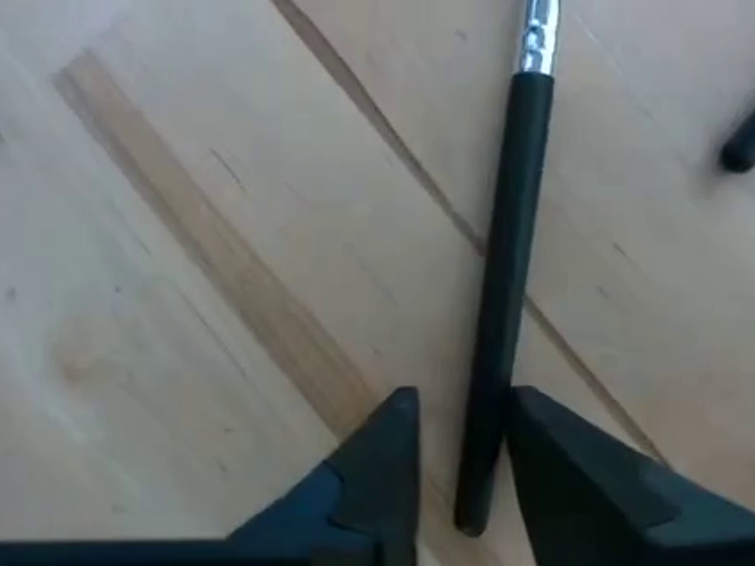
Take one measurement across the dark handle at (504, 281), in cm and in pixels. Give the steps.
Real size ≈ 7.7 cm
Edges: (468, 534), (534, 73)
Apparent size = √((534 - 468)² + (534 - 73)²) = 466 px
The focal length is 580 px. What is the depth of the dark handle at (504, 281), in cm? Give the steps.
Distance from the camera = focal length · real size / apparent size = 580 · 7.7 / 466 = 9.6 cm
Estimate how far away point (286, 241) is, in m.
0.100
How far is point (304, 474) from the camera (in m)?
0.103
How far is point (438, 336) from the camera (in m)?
0.099
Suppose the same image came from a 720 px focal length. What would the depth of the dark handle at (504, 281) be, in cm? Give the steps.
Distance from the camera = focal length · real size / apparent size = 720 · 7.7 / 466 = 11.9 cm
